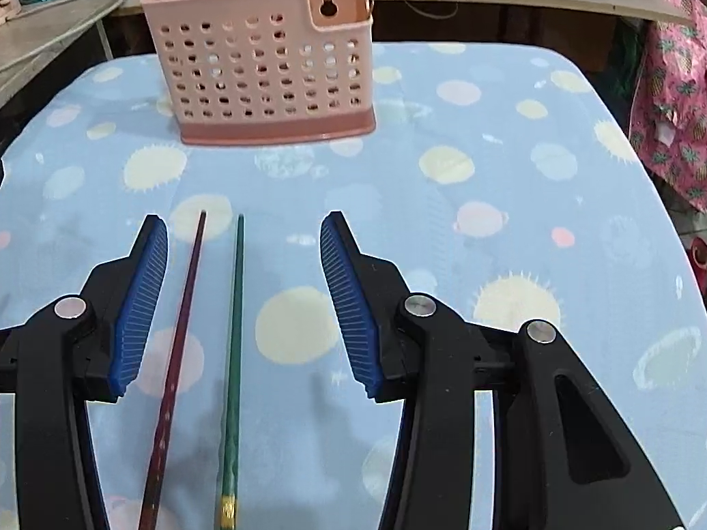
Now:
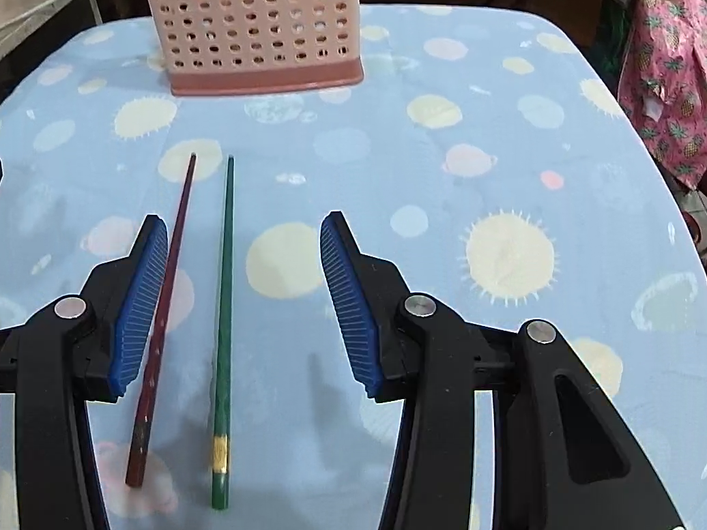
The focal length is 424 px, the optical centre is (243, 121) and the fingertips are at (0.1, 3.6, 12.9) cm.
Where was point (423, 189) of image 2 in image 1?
[434, 250]
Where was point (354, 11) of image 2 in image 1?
[367, 61]
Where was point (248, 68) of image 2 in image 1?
[259, 120]
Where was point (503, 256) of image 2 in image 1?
[510, 320]
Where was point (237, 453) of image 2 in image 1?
[244, 510]
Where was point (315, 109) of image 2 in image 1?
[326, 162]
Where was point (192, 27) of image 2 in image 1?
[201, 78]
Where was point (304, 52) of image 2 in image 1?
[315, 103]
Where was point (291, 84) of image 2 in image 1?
[301, 136]
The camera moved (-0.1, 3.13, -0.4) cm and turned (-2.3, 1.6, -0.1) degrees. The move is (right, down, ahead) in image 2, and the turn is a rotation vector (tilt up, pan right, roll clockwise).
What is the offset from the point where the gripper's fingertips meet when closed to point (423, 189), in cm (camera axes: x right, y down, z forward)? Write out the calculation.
In image 1: (434, 250)
Lens distortion: too large to triangulate
Depth by eye ~ 26.7 cm
Right of the camera ~ 12.2 cm
Down from the camera ~ 4.6 cm
Offset = (right, down, depth) - fingertips = (12.2, 4.6, 26.7) - (0.1, 3.6, 12.9) = (12.1, 1.0, 13.8) cm
Between the fingers? no
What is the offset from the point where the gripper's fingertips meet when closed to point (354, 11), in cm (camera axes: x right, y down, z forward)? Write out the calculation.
In image 1: (367, 61)
Lens distortion: too large to triangulate
Depth by eye ~ 34.3 cm
Right of the camera ~ 9.4 cm
Down from the camera ~ -9.4 cm
Offset = (right, down, depth) - fingertips = (9.4, -9.4, 34.3) - (0.1, 3.6, 12.9) = (9.3, -13.0, 21.4) cm
Between the fingers? no
